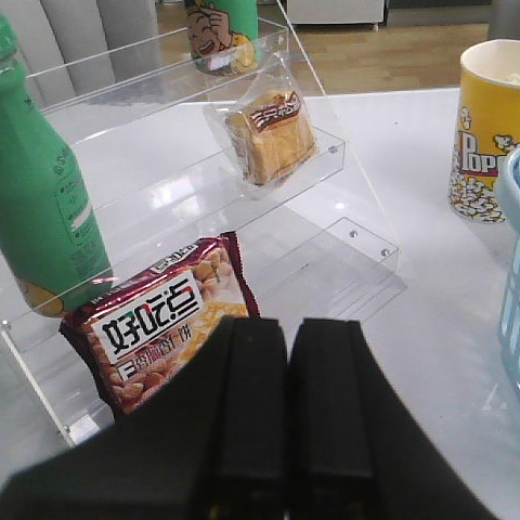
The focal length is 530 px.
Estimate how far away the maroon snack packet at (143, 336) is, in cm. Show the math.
Physical span ≈ 13.1 cm
Opposite edges: (89, 368), (243, 278)
Span in pixels = √((243 - 89)² + (368 - 278)²) = 178 px
Distance from the camera = focal length · physical span / span in pixels = 530 · 13.1 / 178 = 39.0 cm
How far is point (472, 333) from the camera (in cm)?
50.1
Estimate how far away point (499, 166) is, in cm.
56.8
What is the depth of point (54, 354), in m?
0.492
